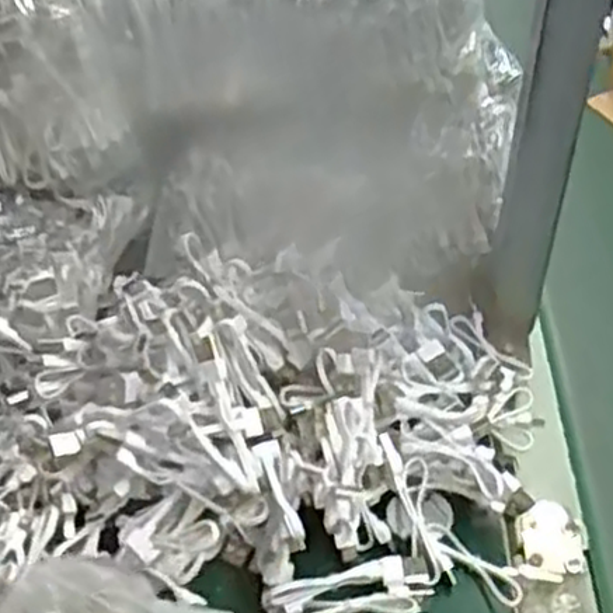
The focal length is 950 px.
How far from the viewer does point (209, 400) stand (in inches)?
18.42

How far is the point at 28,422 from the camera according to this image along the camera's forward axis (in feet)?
1.520

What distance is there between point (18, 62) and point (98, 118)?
0.162ft

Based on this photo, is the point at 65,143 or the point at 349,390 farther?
the point at 65,143

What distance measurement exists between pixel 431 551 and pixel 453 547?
21mm

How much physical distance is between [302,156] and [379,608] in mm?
287

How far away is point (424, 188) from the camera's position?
593mm

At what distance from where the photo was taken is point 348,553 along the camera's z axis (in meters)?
0.464

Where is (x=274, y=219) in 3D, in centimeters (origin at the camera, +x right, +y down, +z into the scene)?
(-2.0, -5.4, 60.7)

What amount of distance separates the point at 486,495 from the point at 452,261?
18.8cm

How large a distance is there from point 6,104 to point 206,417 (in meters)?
0.198

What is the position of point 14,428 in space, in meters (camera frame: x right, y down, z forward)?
(-0.140, 0.060, 0.467)

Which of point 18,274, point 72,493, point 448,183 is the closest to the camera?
point 72,493

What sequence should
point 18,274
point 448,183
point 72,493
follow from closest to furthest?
point 72,493 → point 18,274 → point 448,183

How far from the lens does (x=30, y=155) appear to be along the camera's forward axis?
54.2 centimetres

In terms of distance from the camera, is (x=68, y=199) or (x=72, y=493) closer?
(x=72, y=493)

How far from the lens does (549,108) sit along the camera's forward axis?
19.18 inches

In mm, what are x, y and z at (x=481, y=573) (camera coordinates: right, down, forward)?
(87, 132, 455)

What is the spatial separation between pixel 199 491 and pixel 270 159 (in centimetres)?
22.8

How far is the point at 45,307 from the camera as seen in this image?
516mm

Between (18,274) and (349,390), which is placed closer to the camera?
(349,390)

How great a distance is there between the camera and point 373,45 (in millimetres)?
579

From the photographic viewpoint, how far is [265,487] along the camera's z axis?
458 millimetres
